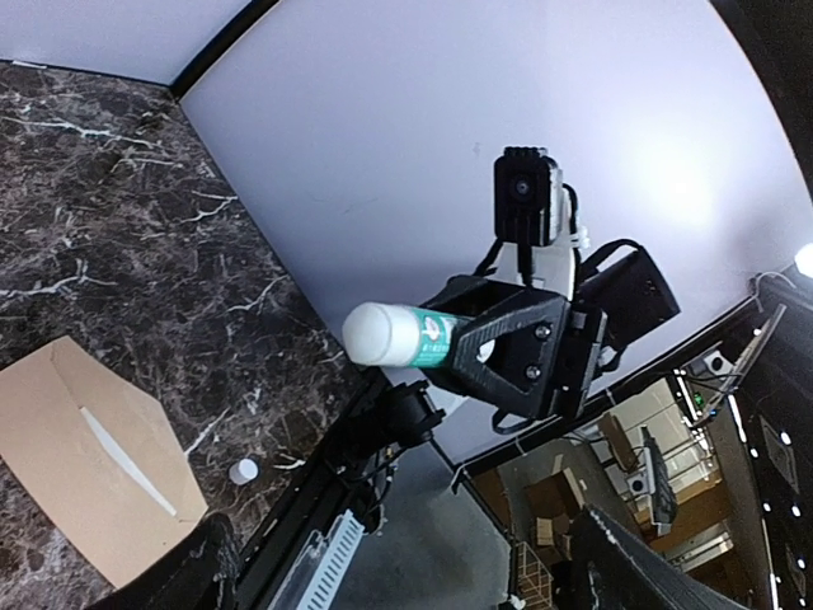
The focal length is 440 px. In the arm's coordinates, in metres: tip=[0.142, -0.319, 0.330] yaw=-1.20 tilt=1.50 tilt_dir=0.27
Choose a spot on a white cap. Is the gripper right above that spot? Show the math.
White cap: pixel (382, 333)
Going straight down, the gripper lands: below the image
Gap right in the image ≈ -0.012 m
Gap up in the image ≈ 0.071 m
Image right, in the arm's axes = (cos(yaw), sin(yaw)) = (cos(-1.20), sin(-1.20)) = (0.362, -0.932)
Image up, in the arm's axes = (-sin(yaw), cos(yaw)) = (0.932, 0.362)
Move = gap right × image right + gap up × image up = -0.012 × (0.362, -0.932) + 0.071 × (0.932, 0.362) = (0.062, 0.037) m
New position = tip + move = (0.142, -0.319) + (0.062, 0.037) = (0.204, -0.282) m
Length of the move = √(0.062² + 0.037²) = 0.072 m
Lined up (within 0.02 m)? 0.072 ≥ 0.02, so no
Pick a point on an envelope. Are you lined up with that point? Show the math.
Envelope: pixel (89, 444)
Going straight down, the gripper lands: below the image
Gap right in the image ≈ -0.037 m
Gap up in the image ≈ 0.143 m
Image right, in the arm's axes = (cos(yaw), sin(yaw)) = (cos(-1.20), sin(-1.20)) = (0.362, -0.932)
Image up, in the arm's axes = (-sin(yaw), cos(yaw)) = (0.932, 0.362)
Move = gap right × image right + gap up × image up = -0.037 × (0.362, -0.932) + 0.143 × (0.932, 0.362) = (0.120, 0.086) m
New position = tip + move = (0.142, -0.319) + (0.120, 0.086) = (0.262, -0.233) m
Length of the move = √(0.120² + 0.086²) = 0.148 m
Lined up (within 0.02 m)? 0.148 ≥ 0.02, so no
